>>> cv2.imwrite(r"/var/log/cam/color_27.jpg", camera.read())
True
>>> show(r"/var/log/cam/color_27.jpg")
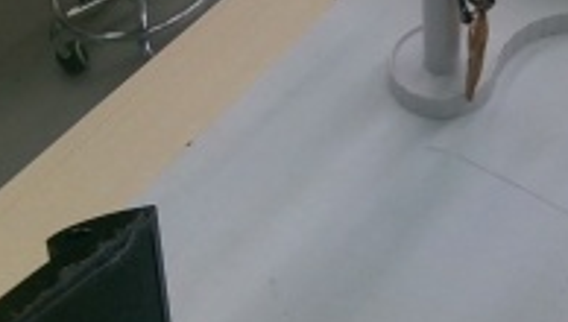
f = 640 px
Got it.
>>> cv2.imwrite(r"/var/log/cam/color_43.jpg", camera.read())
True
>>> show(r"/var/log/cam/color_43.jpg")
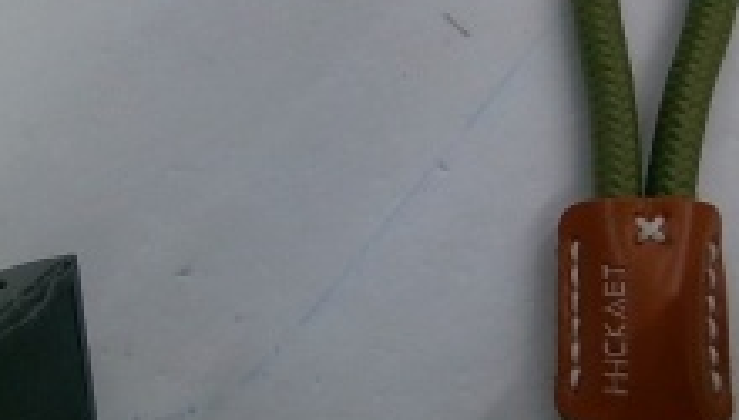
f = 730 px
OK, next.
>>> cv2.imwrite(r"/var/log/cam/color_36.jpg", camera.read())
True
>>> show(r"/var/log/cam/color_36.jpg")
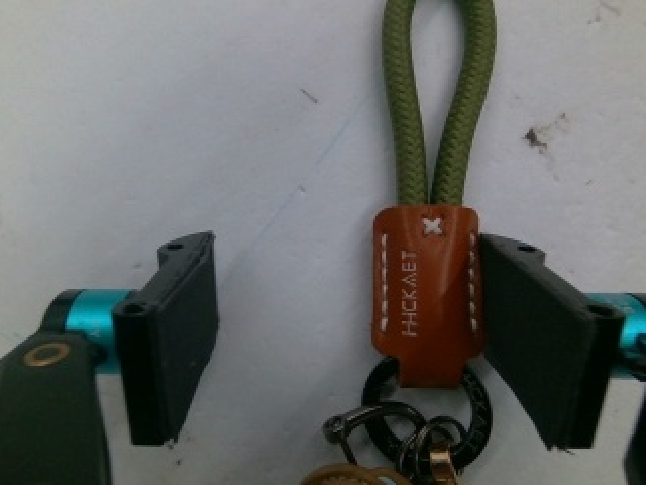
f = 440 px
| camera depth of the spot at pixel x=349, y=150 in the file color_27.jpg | 33 centimeters. |
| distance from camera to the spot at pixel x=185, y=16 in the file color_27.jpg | 119 centimeters. |
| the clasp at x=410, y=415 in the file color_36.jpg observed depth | 10 centimeters. |
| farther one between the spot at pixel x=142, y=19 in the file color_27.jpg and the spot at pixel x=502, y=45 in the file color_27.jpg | The spot at pixel x=142, y=19 in the file color_27.jpg. |
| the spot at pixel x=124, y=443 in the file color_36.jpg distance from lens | 10 centimeters. |
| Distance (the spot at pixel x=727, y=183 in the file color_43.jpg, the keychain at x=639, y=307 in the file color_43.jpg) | 3 centimeters. |
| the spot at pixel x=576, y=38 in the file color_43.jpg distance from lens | 12 centimeters. |
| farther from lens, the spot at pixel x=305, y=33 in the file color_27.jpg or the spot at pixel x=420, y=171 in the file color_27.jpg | The spot at pixel x=305, y=33 in the file color_27.jpg. |
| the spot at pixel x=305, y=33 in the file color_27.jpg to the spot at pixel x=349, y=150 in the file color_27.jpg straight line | 9 centimeters. |
